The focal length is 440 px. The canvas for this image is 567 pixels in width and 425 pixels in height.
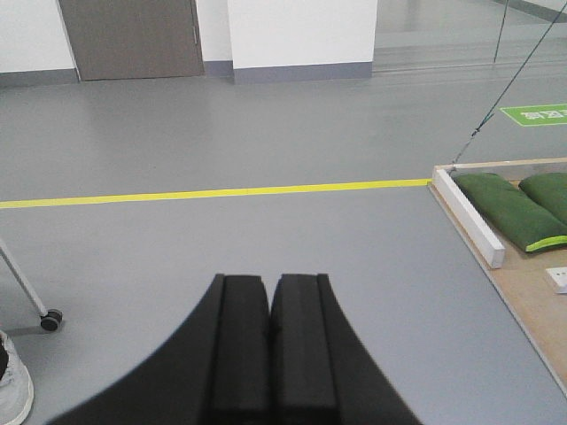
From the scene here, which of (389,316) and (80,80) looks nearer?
(389,316)

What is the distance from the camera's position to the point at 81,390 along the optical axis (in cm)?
112.1

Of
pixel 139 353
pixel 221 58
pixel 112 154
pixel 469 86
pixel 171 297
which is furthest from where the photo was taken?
pixel 221 58

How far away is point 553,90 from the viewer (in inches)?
104.09

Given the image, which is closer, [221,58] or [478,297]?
[478,297]

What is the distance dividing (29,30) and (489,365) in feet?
11.43

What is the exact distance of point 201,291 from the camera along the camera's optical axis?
136.6cm

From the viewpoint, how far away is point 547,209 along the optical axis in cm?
153.5

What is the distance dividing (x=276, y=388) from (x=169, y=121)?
263.1 cm

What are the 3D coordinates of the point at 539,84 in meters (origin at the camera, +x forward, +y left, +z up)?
(2.728, -1.659, 0.680)

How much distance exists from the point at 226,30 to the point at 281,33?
0.46m

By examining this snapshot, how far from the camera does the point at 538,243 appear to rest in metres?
1.37

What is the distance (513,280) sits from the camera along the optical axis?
51.75 inches

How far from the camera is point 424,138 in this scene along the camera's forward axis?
2209 mm

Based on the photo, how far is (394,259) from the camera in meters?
1.45

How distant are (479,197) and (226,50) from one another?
7.312ft

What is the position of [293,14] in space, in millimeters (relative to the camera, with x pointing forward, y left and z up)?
(2860, -143, 1170)

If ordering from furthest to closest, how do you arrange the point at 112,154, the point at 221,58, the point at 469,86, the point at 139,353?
the point at 221,58 → the point at 469,86 → the point at 112,154 → the point at 139,353

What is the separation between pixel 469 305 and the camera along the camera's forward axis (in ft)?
4.14

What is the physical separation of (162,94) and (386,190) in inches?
73.06

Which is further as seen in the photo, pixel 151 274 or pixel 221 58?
pixel 221 58

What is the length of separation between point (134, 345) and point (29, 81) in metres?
2.91

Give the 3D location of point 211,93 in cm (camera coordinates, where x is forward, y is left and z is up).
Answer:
(297.1, 41.1, 68.3)
